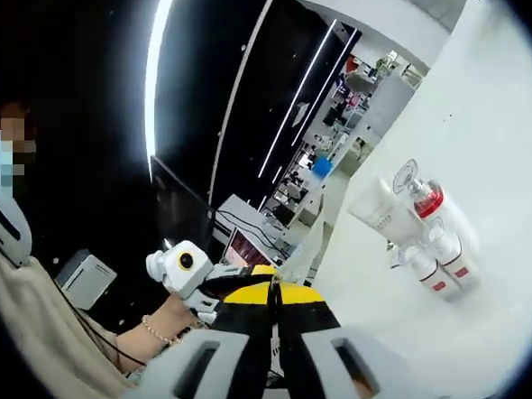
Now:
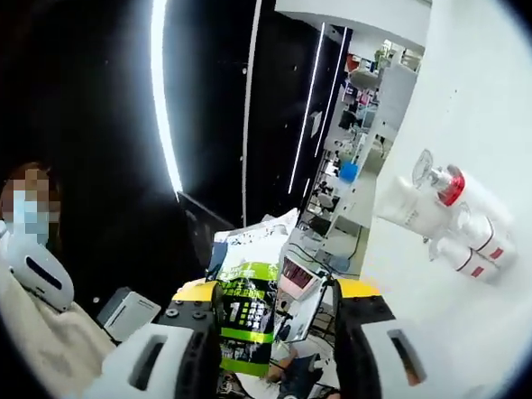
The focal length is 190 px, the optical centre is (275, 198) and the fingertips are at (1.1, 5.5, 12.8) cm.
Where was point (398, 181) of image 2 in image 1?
[379, 183]
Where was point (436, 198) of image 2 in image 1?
[412, 207]
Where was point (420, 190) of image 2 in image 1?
[398, 197]
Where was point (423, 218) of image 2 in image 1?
[395, 225]
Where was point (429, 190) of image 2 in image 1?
[407, 198]
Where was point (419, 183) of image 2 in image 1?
[399, 190]
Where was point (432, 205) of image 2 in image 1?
[407, 213]
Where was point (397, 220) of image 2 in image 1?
[369, 221]
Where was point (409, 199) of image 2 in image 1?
[386, 204]
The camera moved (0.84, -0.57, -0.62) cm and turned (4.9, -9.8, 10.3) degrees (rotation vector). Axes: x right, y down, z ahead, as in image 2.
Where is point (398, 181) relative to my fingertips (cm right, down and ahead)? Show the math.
Match in image 1: (379, 183)
Lens distortion: too large to triangulate
Estimated depth ~ 17.1 cm
Right of the camera ~ 13.0 cm
Down from the camera ~ -1.8 cm
Offset = (right, down, depth) - fingertips = (13.0, -1.8, 17.1) - (1.1, 5.5, 12.8) = (11.9, -7.3, 4.3) cm
Between the fingers? no
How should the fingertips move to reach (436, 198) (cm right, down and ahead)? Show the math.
Match in image 1: (412, 207)
Lens distortion: too large to triangulate
Estimated depth ~ 14.7 cm
Right of the camera ~ 17.0 cm
Down from the camera ~ 0.0 cm
Offset = (right, down, depth) - fingertips = (17.0, 0.0, 14.7) - (1.1, 5.5, 12.8) = (15.9, -5.5, 1.9) cm
Between the fingers? no
